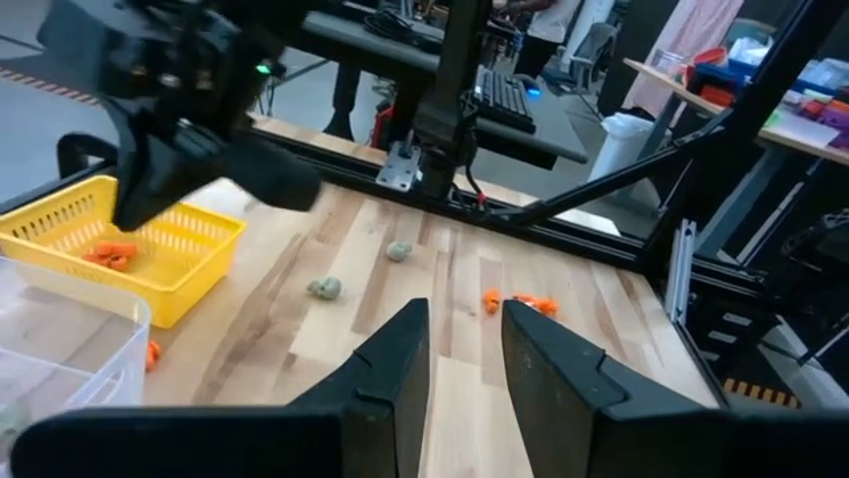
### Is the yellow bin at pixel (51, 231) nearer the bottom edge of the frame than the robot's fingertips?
No.

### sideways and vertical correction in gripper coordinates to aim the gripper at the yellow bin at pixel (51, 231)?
Go 0.335 metres left and 0.060 metres down.

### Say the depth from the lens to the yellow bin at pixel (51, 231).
It's roughly 0.365 metres from the lens.

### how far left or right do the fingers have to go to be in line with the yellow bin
0.335 metres left, more or less.

